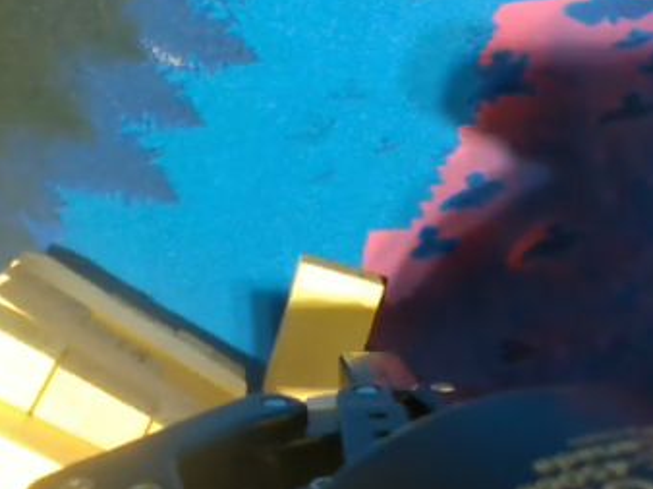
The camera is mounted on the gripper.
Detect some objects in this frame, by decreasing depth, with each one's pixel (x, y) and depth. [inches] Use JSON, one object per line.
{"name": "yellow wooden block", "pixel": [331, 308], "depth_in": 10.3}
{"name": "yellow wooden block", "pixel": [70, 402], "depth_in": 7.9}

